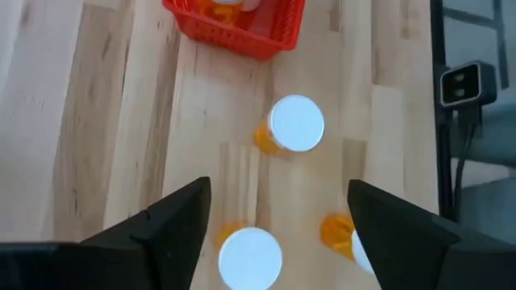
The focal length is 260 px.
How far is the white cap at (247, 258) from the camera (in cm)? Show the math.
Physical size ≈ 4.5 cm
Edge pixels: (218, 258), (281, 258)
Apparent size = 281 − 218 = 63 px
Depth = focal length × physical size ÷ apparent size = 260 × 4.5 ÷ 63 = 18.6 cm
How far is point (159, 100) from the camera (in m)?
0.24
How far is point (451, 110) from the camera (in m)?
0.32
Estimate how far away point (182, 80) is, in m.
0.25
